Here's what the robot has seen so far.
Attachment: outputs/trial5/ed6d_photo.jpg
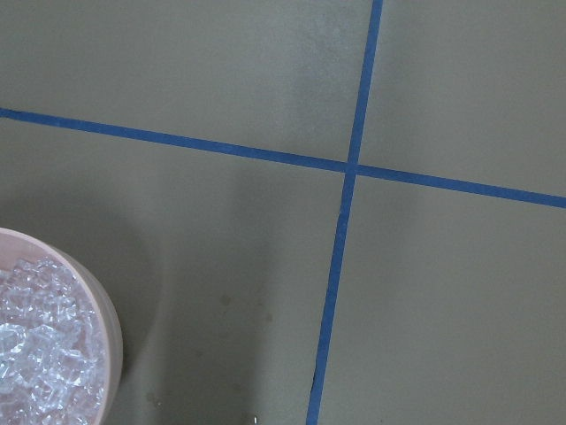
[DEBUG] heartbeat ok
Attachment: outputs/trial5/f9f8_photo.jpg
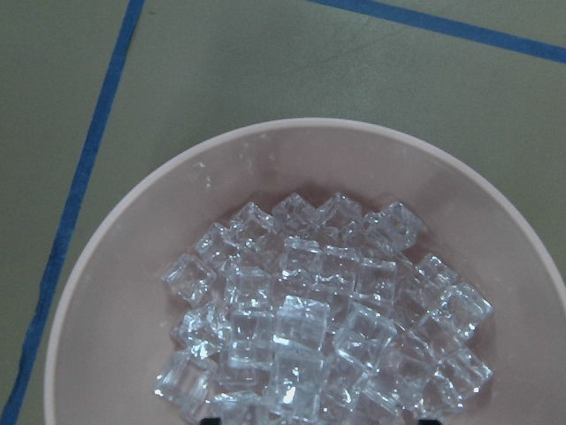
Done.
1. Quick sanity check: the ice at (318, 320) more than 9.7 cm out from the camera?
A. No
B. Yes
B
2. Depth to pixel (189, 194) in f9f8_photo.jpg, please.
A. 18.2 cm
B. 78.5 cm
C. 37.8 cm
A
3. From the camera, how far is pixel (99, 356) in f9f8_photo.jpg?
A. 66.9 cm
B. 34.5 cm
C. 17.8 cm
C
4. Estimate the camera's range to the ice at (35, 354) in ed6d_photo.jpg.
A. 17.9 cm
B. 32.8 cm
B
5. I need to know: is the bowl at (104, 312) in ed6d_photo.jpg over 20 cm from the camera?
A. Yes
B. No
A
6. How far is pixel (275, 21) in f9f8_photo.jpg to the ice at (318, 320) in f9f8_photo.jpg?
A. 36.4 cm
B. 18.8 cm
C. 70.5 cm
B
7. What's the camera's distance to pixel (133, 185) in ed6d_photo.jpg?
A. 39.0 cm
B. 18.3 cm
A
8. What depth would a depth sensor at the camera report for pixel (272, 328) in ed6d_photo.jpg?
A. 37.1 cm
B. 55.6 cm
A
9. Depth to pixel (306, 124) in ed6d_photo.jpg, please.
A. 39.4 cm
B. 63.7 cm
A
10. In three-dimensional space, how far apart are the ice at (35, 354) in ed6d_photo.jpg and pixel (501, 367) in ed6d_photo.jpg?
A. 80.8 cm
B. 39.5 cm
B
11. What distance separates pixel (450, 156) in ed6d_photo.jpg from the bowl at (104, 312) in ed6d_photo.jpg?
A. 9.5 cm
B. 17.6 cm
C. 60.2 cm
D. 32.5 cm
D
